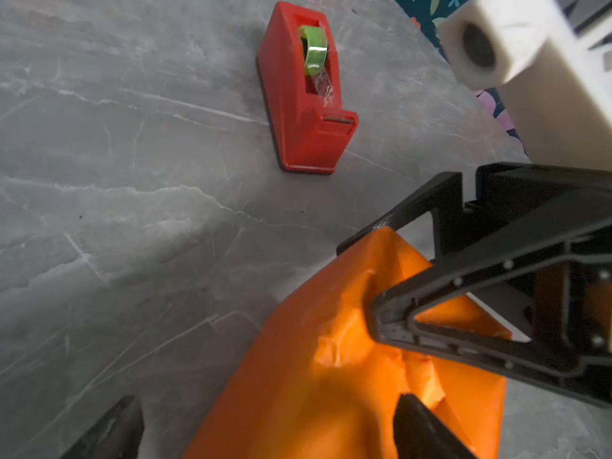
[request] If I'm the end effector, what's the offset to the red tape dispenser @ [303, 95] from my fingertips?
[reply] 3.3 centimeters right; 6.5 centimeters up; 25.1 centimeters forward
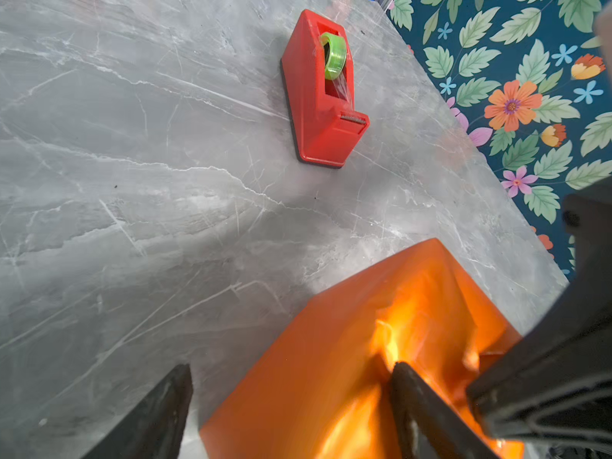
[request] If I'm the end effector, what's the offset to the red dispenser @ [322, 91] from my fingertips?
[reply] 3.5 centimeters right; 9.1 centimeters up; 24.2 centimeters forward
